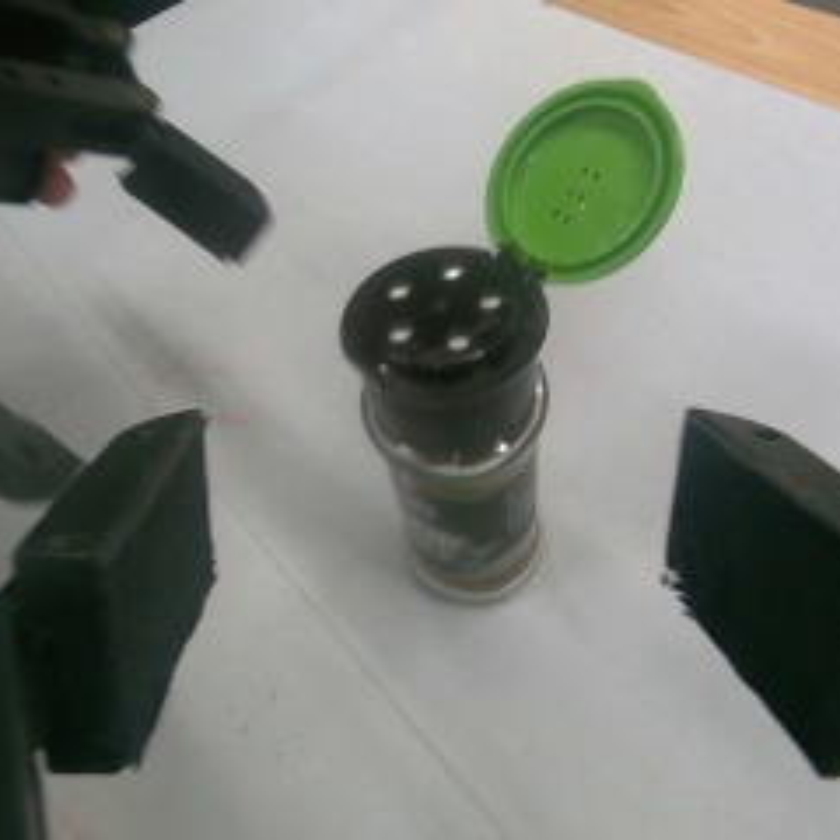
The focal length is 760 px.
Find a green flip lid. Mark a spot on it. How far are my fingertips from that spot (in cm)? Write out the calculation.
Where the fingertips would meet: pixel (433, 463), depth ~ 11.2 cm
Green flip lid: pixel (589, 166), depth ~ 15.2 cm
Forward = object depth - fingertip depth = 15.2 - 11.2 = 4.0 cm
Right of the fingertips ~ 3.4 cm
Down from the fingertips ~ -5.7 cm
Total distance = sqrt(forward**2 + right**2 + down**2) = sqrt(4.0**2 + 3.4**2 + (-5.7)**2) = 7.7 cm
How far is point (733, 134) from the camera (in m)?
0.321
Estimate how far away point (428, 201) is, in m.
0.332
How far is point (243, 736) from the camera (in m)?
0.213
